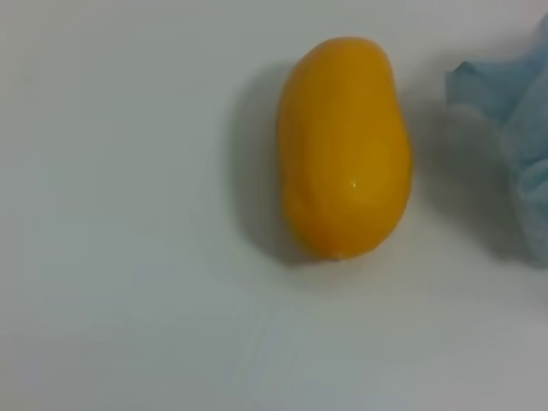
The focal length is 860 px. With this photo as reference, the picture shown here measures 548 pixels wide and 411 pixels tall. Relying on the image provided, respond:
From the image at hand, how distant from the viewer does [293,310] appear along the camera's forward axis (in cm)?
31.7

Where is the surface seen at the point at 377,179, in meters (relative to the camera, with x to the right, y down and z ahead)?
(0.035, -0.009, 0.294)

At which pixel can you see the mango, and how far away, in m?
(343, 147), 0.296 m

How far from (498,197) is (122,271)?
15.0 cm

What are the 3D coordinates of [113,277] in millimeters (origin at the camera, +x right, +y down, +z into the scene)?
(-61, 27, 322)

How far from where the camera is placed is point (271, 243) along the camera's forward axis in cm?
33.1

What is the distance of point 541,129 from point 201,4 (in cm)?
17.1

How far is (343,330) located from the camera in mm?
314

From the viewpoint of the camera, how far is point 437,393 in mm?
304

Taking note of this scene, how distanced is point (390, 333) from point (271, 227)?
0.060 meters

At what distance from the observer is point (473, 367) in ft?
1.016

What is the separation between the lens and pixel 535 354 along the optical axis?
31.4cm

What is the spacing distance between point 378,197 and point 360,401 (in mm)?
71

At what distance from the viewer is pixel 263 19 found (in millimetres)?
385

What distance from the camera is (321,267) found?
327mm
